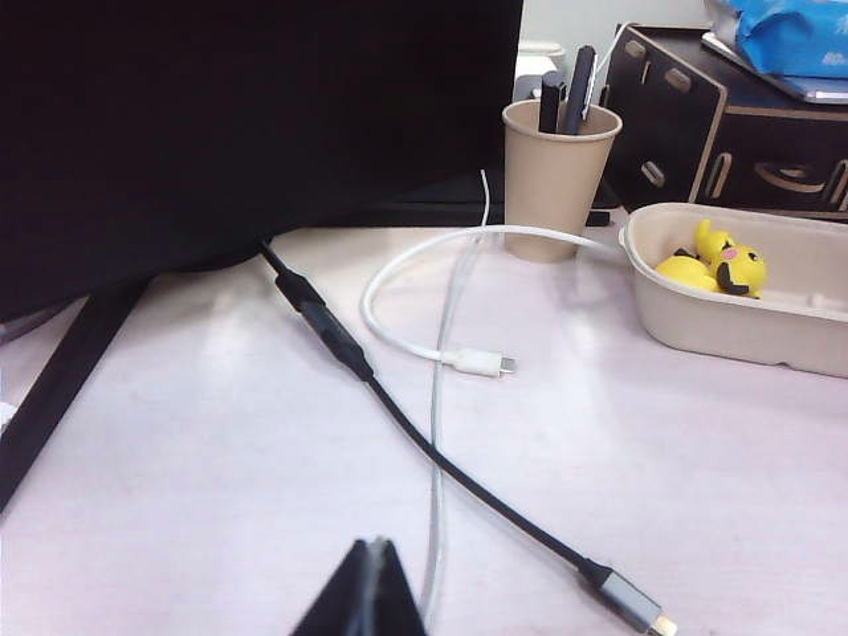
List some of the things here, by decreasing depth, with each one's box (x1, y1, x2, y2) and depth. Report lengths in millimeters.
black pen: [560, 45, 595, 135]; 390 mm
beige paper cup: [502, 101, 623, 262]; 372 mm
blue plastic package: [727, 0, 848, 78]; 364 mm
yellow pikachu figurine: [694, 219, 735, 265]; 357 mm
yellow pikachu figurine: [656, 256, 719, 292]; 335 mm
yellow pikachu figurine: [710, 245, 767, 298]; 331 mm
black pen: [538, 70, 566, 134]; 325 mm
beige plastic tray: [620, 203, 848, 376]; 299 mm
black monitor: [0, 0, 521, 322]; 263 mm
black usb-c cable: [260, 242, 677, 636]; 208 mm

